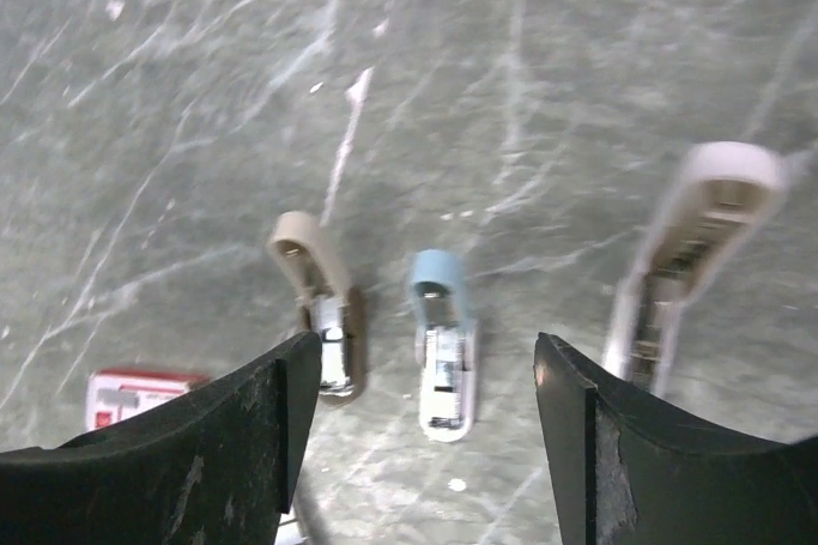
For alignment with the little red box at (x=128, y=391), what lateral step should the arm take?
left by 18.0 cm

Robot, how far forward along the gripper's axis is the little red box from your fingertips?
6.2 cm

